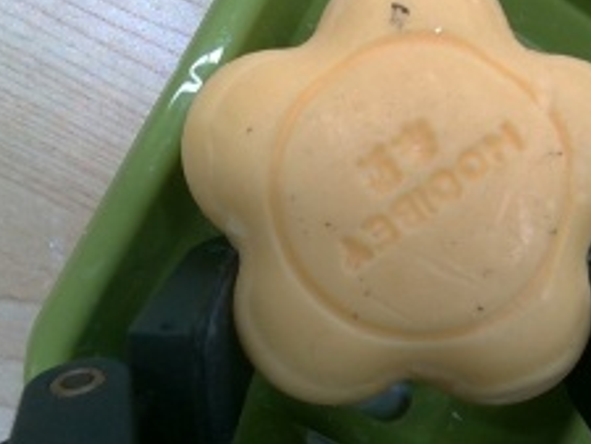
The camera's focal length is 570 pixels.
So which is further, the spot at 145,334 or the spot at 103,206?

The spot at 103,206 lies farther out.

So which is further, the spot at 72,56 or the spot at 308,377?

The spot at 72,56 lies farther out.

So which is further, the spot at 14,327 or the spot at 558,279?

The spot at 14,327 lies farther out.

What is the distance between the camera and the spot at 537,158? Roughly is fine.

That's 7 cm.

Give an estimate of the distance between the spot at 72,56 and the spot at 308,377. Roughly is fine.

Somewhere around 9 cm.

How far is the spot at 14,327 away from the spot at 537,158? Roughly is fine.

Just about 11 cm.

